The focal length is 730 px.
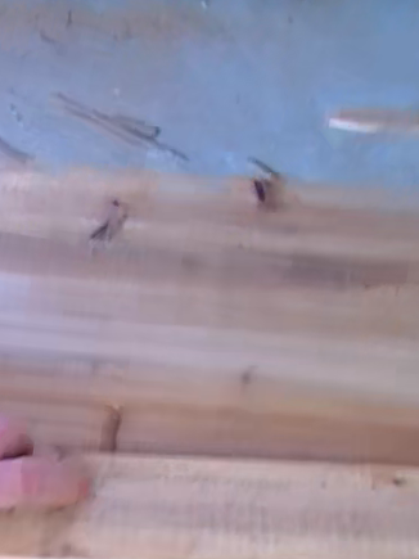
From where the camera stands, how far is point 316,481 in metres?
0.429

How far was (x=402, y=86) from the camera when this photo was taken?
6.152 ft

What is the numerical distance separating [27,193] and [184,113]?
1.328 m

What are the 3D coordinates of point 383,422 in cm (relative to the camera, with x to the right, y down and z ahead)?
(12.3, 10.1, 51.8)

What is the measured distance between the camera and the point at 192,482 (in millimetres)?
428

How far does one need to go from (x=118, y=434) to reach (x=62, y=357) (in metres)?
0.073

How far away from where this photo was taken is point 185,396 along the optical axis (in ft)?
1.703

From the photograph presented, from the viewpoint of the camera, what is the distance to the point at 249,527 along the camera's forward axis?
0.408 m

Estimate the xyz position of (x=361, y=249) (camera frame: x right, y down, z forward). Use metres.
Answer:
(0.118, -0.022, 0.585)

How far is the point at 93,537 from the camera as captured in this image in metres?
0.398

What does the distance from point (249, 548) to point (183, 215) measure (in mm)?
284

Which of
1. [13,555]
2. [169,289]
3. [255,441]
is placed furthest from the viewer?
[169,289]

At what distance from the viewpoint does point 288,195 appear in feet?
1.977

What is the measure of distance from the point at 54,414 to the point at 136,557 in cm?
14.8

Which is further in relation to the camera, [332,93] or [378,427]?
[332,93]

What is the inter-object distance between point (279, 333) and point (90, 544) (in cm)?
22.3

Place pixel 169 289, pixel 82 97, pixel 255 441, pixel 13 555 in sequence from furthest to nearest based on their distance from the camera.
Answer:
1. pixel 82 97
2. pixel 169 289
3. pixel 255 441
4. pixel 13 555

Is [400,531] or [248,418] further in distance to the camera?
[248,418]

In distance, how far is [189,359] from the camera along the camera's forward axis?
0.538 metres

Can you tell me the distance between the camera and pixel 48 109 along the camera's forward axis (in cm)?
182.9

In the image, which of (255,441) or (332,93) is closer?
(255,441)

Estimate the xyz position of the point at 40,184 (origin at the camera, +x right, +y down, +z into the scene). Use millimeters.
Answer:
(-142, -79, 619)

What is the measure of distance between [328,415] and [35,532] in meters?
0.225
